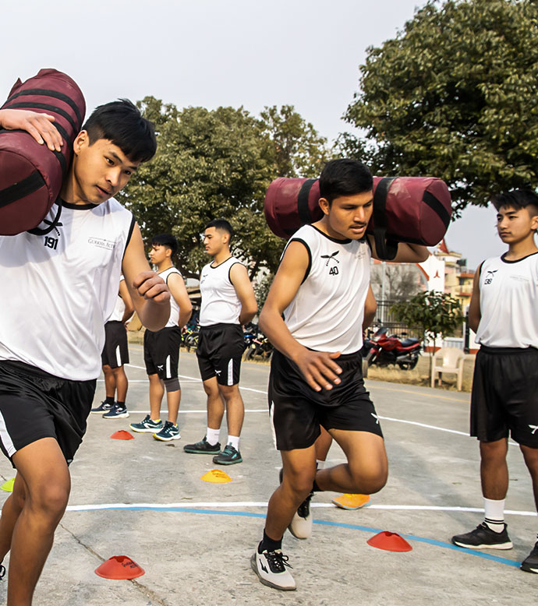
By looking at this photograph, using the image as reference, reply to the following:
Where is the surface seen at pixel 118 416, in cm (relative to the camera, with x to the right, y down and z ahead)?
(-186, 141, 825)

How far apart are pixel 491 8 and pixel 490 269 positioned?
38.2ft

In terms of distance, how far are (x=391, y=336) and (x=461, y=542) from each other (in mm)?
14702

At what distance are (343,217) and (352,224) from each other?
56mm

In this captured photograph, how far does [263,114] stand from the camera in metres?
31.0

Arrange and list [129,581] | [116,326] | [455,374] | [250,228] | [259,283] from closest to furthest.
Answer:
[129,581] < [116,326] < [455,374] < [250,228] < [259,283]

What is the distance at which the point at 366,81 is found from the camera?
633 inches

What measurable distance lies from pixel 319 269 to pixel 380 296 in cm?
3947

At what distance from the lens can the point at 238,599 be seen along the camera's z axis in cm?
309

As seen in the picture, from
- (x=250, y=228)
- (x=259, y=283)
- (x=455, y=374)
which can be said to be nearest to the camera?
(x=455, y=374)

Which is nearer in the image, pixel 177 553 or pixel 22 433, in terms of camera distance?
pixel 22 433

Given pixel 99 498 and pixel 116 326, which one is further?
pixel 116 326

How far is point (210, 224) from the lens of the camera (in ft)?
21.9

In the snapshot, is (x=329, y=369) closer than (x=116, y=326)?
Yes

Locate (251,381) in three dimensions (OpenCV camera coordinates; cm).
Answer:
(-36, 161, 1367)

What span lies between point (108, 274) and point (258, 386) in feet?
33.0

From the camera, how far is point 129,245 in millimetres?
2916

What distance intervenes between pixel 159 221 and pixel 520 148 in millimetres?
16232

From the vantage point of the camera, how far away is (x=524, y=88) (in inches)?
528

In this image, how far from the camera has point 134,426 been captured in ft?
24.1

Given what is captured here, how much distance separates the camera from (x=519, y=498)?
5.42m

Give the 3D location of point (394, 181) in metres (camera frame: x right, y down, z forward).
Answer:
(0.63, -0.62, 3.36)

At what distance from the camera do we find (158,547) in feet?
12.1
